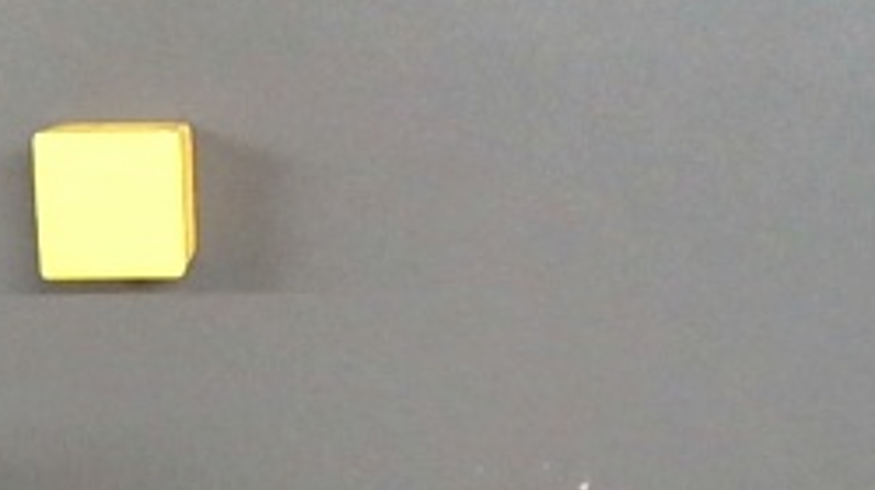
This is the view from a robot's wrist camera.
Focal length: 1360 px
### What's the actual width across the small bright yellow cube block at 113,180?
0.053 metres

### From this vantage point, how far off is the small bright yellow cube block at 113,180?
0.456 metres

